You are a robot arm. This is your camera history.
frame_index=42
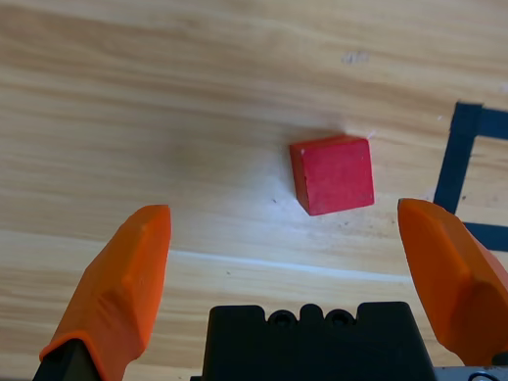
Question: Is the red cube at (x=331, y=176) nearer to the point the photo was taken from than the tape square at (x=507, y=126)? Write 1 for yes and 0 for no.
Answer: 1

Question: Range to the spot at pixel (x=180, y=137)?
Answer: 25.0 centimeters

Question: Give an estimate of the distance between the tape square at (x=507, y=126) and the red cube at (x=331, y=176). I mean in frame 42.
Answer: 14.7 centimeters

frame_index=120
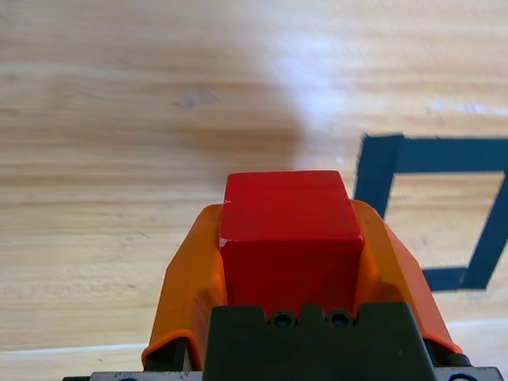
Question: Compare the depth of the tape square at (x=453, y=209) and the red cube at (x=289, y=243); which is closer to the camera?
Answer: the red cube

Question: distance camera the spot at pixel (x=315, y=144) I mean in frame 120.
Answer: 17.8 centimeters

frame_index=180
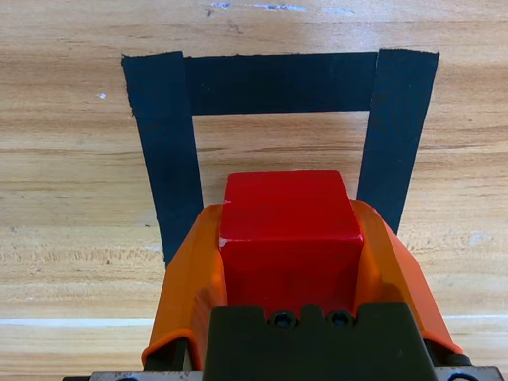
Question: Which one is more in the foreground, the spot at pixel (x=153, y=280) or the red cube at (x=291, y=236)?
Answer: the red cube at (x=291, y=236)

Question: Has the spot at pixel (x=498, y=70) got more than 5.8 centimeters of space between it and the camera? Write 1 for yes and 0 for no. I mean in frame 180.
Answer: 1

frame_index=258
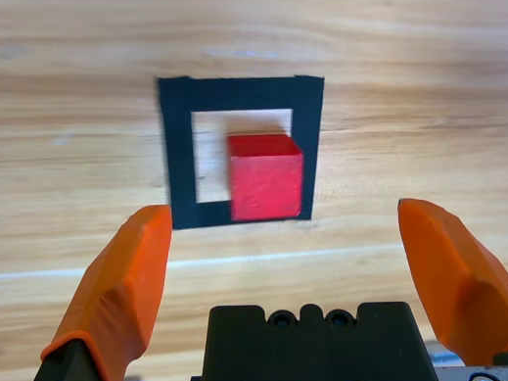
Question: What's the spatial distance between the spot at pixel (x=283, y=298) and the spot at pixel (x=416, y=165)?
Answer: 14.6 centimeters

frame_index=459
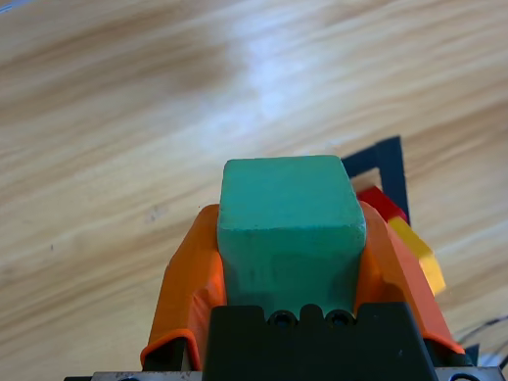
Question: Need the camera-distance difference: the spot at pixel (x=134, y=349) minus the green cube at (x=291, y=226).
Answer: 21.3 centimeters

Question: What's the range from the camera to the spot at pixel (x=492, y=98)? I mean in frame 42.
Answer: 26.0 centimeters

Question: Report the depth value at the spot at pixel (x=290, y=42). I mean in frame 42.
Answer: 24.3 centimeters

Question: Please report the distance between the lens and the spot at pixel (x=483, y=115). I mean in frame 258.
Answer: 26.7 centimeters

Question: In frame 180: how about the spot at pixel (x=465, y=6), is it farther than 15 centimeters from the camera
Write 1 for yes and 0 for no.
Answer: 0

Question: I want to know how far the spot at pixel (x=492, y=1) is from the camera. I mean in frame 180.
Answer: 11.4 centimeters

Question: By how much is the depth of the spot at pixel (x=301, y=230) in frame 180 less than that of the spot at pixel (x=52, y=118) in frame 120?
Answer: 5.0 centimeters

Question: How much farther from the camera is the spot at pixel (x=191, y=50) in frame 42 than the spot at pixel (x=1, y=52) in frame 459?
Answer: 4.2 centimeters

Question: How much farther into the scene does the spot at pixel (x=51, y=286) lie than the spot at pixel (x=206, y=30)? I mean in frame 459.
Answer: 5.9 centimeters

